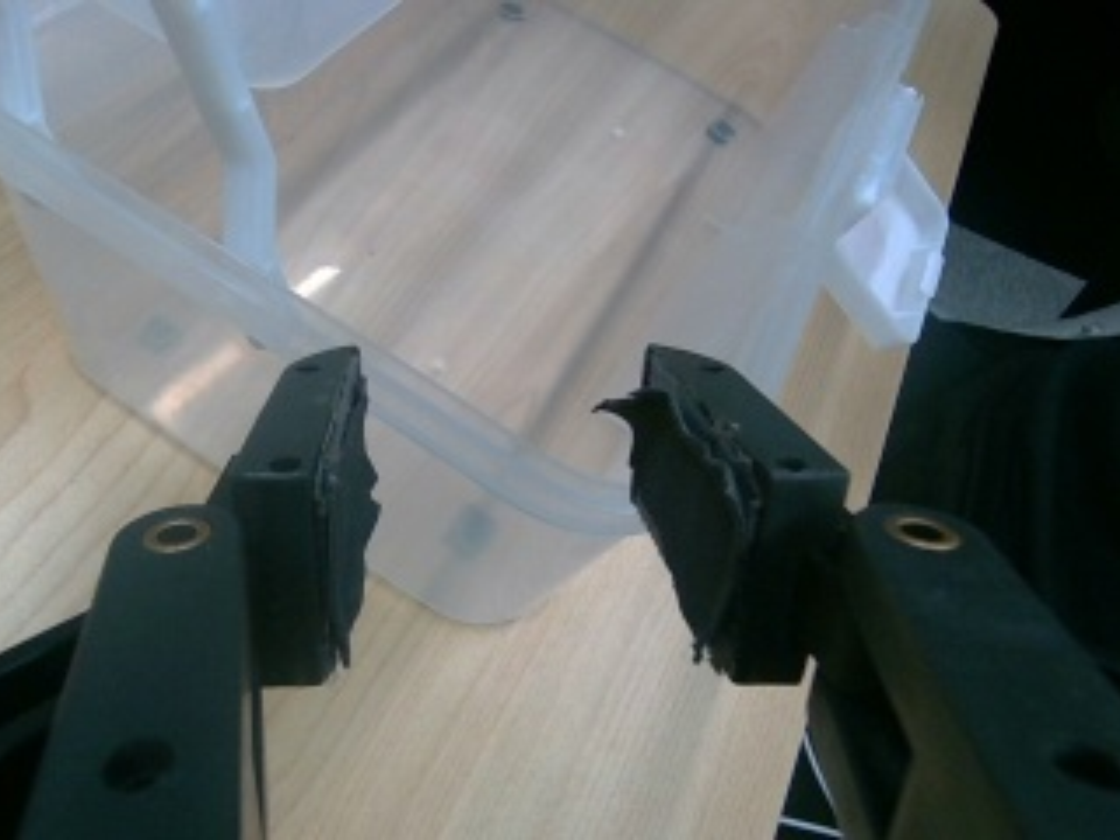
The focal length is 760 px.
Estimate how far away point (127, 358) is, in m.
0.206
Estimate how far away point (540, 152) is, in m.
0.331
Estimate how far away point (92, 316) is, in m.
0.198
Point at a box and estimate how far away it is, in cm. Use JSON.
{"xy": [586, 176], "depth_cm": 32.9}
